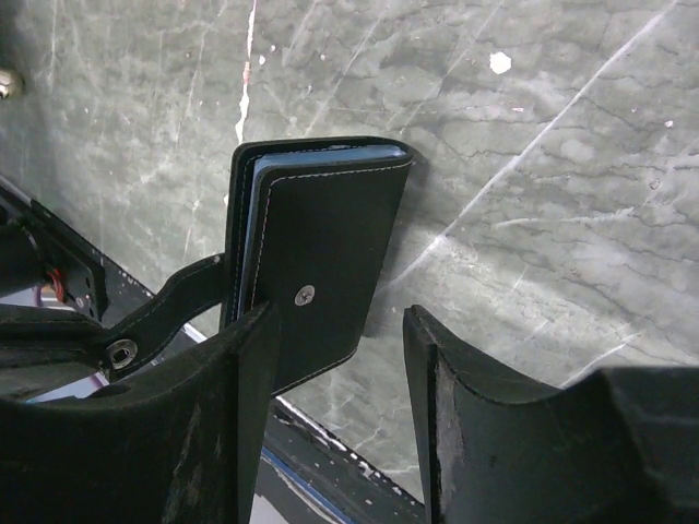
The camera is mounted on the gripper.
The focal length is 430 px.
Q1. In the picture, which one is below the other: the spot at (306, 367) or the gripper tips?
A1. the spot at (306, 367)

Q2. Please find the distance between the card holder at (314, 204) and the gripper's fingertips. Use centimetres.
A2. 3.7

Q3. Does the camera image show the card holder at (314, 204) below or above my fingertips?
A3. above

